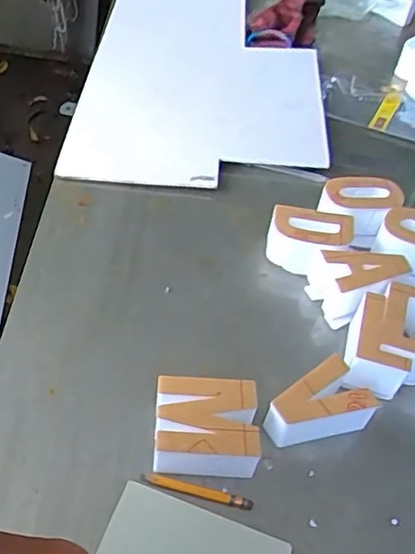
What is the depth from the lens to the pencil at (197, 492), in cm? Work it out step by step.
Opposite edges: (142, 476), (253, 506)
Real span across the view ≈ 9.4 cm
Span in pixels = √((253 − 142)² + (506 − 476)²) = 115 px
Focal length ≈ 600 px
Depth = focal length × real span ÷ span in pixels = 600 × 9.4 ÷ 115 = 49.0 cm
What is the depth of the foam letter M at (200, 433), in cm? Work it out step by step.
Opposite edges: (154, 430), (259, 430)
Real span across the view ≈ 8.9 cm
Span in pixels = 259 − 154 = 105 px
Depth = focal length × real span ÷ span in pixels = 600 × 8.9 ÷ 105 = 50.9 cm
